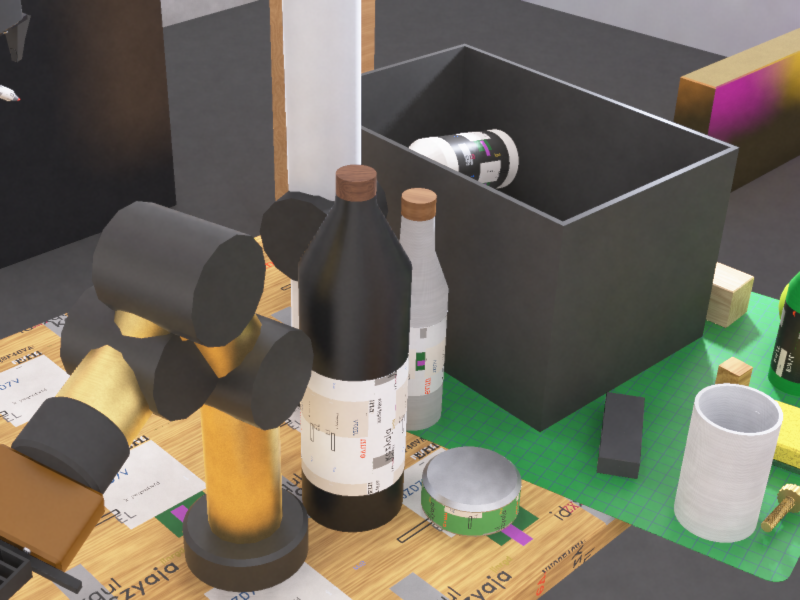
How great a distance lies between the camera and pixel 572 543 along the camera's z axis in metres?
0.985

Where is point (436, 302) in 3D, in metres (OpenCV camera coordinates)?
(0.032, 0.002, 1.043)

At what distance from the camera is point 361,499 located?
0.971 m

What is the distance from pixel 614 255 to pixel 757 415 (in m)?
0.192

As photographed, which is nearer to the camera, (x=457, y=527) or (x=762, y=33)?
(x=457, y=527)

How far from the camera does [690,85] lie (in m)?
3.457

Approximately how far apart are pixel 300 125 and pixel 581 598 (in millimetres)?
1474

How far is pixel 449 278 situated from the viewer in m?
1.137

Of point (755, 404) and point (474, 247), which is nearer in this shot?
point (755, 404)

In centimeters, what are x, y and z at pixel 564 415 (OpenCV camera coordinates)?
(15.8, 11.1, 113.1)

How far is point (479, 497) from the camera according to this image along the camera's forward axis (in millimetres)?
979

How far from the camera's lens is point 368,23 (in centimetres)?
313.8

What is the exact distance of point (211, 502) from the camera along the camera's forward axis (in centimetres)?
91.6

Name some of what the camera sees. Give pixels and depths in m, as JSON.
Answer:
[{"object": "mug", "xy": [727, 462], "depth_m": 0.949}, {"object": "block", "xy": [621, 435], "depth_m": 1.081}]

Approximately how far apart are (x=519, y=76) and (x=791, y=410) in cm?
48.0

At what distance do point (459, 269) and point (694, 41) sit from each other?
4.109 meters

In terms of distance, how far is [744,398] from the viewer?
3.255 feet

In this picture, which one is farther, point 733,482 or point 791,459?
point 791,459
